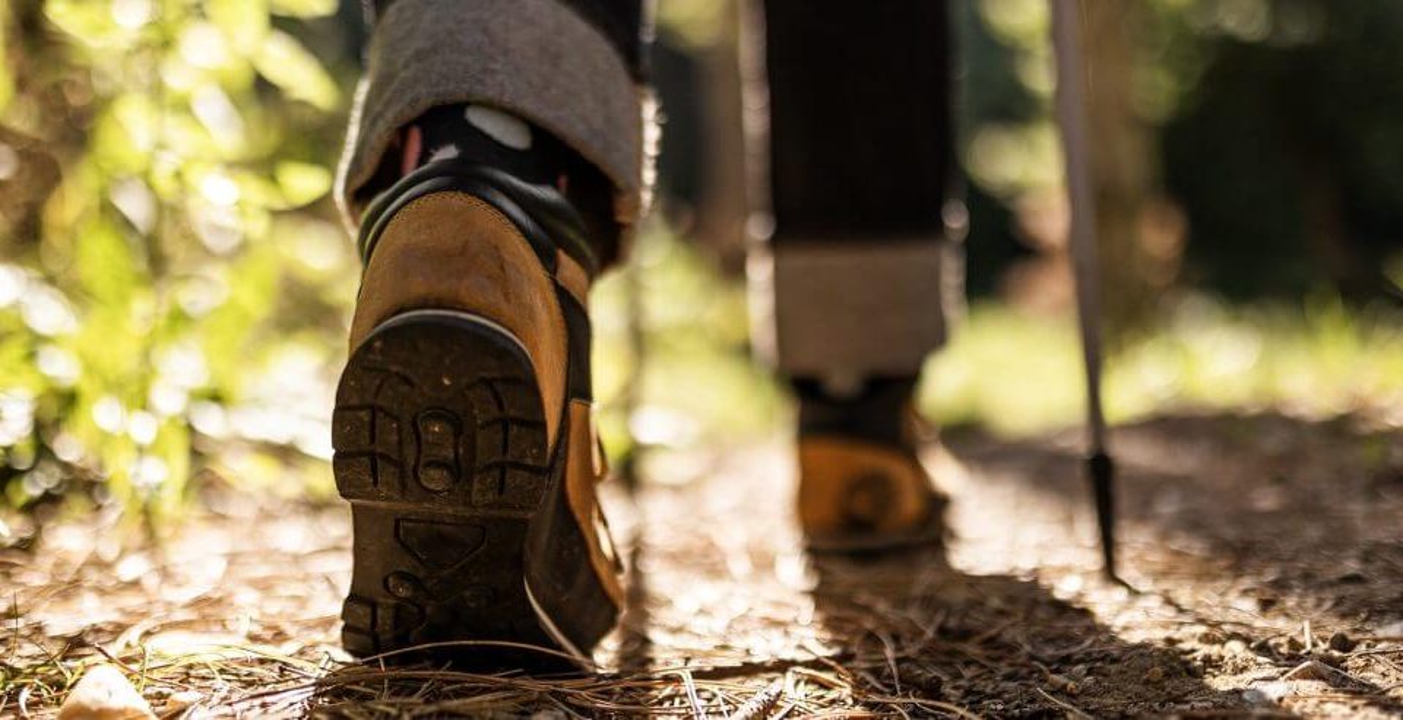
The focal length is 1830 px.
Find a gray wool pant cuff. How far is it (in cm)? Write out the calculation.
Location: (854, 305)
Opposite edges: (753, 316), (962, 294)
Apparent span = √((962 - 753)² + (316 - 294)²) = 210 px
Actual span ≈ 11.4 cm
Depth = focal length · actual span / apparent span = 1830 · 11.4 / 210 = 99.3 cm
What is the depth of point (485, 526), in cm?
68.7
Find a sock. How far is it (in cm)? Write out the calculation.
Location: (515, 159)
Opposite edges: (418, 119), (611, 206)
Apparent span = √((611 - 418)² + (206 - 119)²) = 212 px
Actual span ≈ 8.4 cm
Depth = focal length · actual span / apparent span = 1830 · 8.4 / 212 = 72.5 cm
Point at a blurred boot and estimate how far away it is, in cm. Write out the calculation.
Location: (864, 470)
Opposite edges: (843, 397), (884, 548)
Apparent span = √((884 - 843)² + (548 - 397)²) = 156 px
Actual span ≈ 8.4 cm
Depth = focal length · actual span / apparent span = 1830 · 8.4 / 156 = 98.5 cm
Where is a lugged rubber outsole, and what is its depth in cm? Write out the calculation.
Location: (440, 485)
Opposite edges: (437, 310), (443, 652)
Apparent span = √((443 - 437)² + (652 - 310)²) = 342 px
Actual span ≈ 12.7 cm
Depth = focal length · actual span / apparent span = 1830 · 12.7 / 342 = 68.0 cm
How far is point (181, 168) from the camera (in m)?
0.935
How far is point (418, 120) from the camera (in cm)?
72.7
